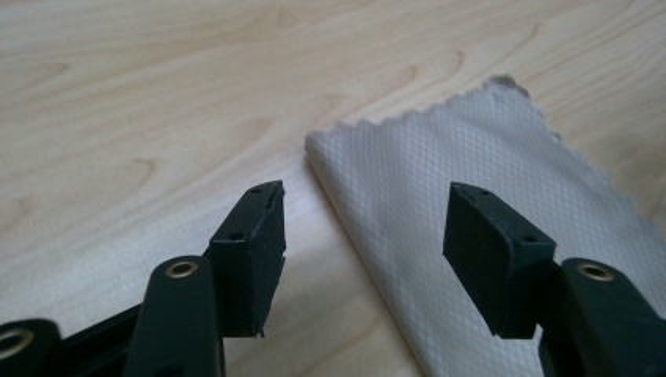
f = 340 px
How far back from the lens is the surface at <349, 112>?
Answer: about 16.0 centimetres
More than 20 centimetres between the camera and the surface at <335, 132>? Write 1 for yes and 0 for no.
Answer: 0
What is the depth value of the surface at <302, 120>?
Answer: about 15.5 centimetres
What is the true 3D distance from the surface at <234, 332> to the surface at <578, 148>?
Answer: about 18.2 centimetres
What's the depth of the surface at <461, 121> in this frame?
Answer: about 16.7 centimetres
